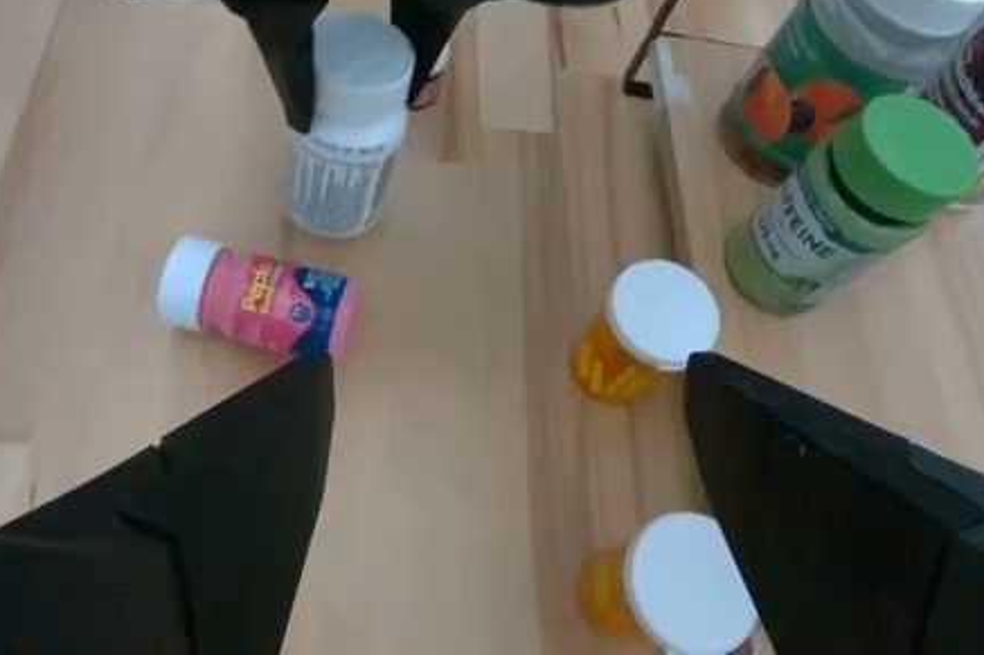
If the camera wanted to lean toward the smaller white bottle seen at (343, 156), which way would it lean, left or right? left
If air were blown at the green bottle seen at (888, 174) from the photo's middle outward, which way would the green bottle seen at (888, 174) be pushed, right or left? right
Which direction, left or right, would the pink bottle seen at (278, 304) travel in this view if relocated farther from the gripper on the same side? left
Were the pink bottle seen at (278, 304) exchanged with an item placed at the very middle of the picture, in which direction, right or left, would the item be carried? left
To shift a digital zoom from framing the smaller white bottle seen at (343, 156) to framing the green bottle seen at (888, 174), which horizontal direction must the view pan in the image, left or right? right
